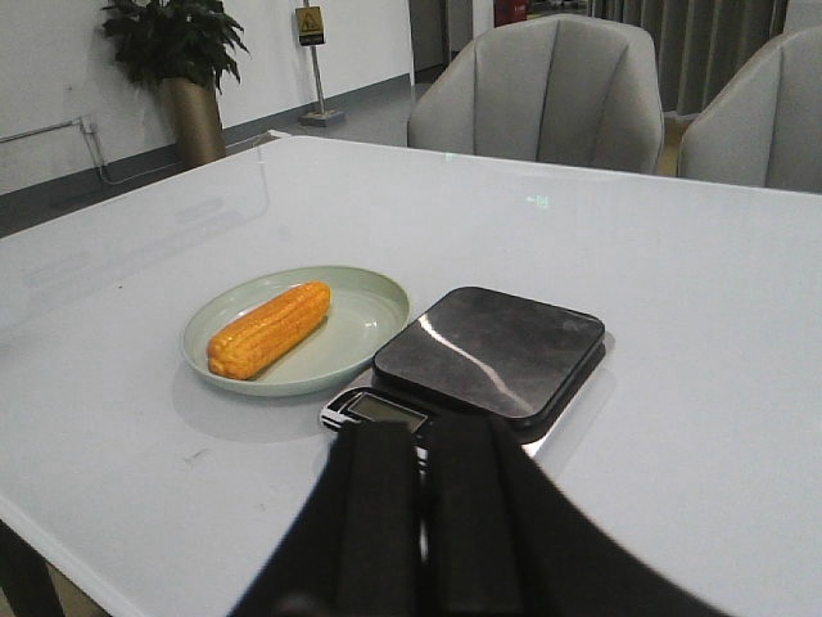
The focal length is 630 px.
the corn at (254, 339) width (real) - 44 millimeters
deeper object, the corn at (254, 339) vs the plate at (369, 309) - the plate
